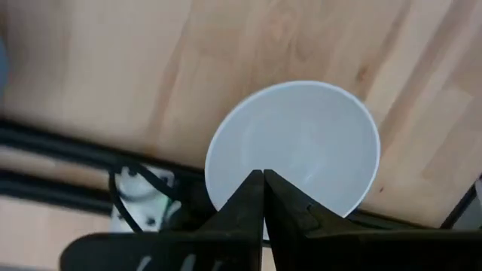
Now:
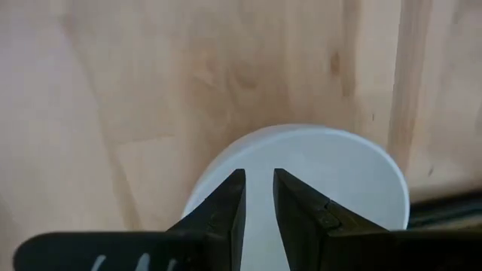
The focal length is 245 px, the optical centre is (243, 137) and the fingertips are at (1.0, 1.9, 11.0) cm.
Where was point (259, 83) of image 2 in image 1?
[309, 59]
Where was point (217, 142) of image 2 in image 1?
[256, 83]
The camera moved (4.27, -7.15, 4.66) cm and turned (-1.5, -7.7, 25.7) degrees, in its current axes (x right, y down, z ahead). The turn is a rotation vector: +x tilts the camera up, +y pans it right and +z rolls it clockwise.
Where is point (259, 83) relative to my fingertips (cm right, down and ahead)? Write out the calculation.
In image 1: (309, 59)
Lens distortion: small
Without the rotation = (309, 59) rotated by (1.5, 7.7, -25.7) degrees = (301, 20)
Disparity in y = 20 − 83 = -63 px
Pixels from centre = 20 − 137 = -117 px
Depth = (focal length × move down − pixels from centre × move ahead) / disparity = (245 × (-7.15) − (-117) × 4.66) / (-63) = (-1751.75 − (-545.22)) / (-63) = -1206.53 / (-63) = 19.2 cm
Right of the camera = (x − centre x) × depth / focal length = (259 − 243) × 19.2 / 245 = 1.3 cm
Down from the camera = (y − centre y) × depth / focal length = (83 − 137) × 19.2 / 245 = -4.2 cm
From the fingertips = (right, down, depth) − fingertips = (1.3, -4.2, 19.2) − (1.0, 1.9, 11.0) = (0.3, -6.1, 8.2) cm
Is that point where the fingertips would close? no
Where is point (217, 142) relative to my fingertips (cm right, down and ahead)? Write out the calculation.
In image 1: (256, 83)
Lens distortion: small
Without the rotation = (256, 83) rotated by (1.5, 7.7, -25.7) degrees = (262, 68)
Disparity in y = 68 − 142 = -74 px
Pixels from centre = 68 − 137 = -69 px
Depth = (focal length × move down − pixels from centre × move ahead) / disparity = (245 × (-7.15) − (-69) × 4.66) / (-74) = (-1751.75 − (-321.54)) / (-74) = -1430.21 / (-74) = 19.3 cm
Right of the camera = (x − centre x) × depth / focal length = (217 − 243) × 19.3 / 245 = -2.0 cm
Down from the camera = (y − centre y) × depth / focal length = (142 − 137) × 19.3 / 245 = 0.4 cm
From the fingertips = (right, down, depth) − fingertips = (-2.0, 0.4, 19.3) − (1.0, 1.9, 11.0) = (-3.0, -1.5, 8.3) cm
Is that point where the fingertips would close? no
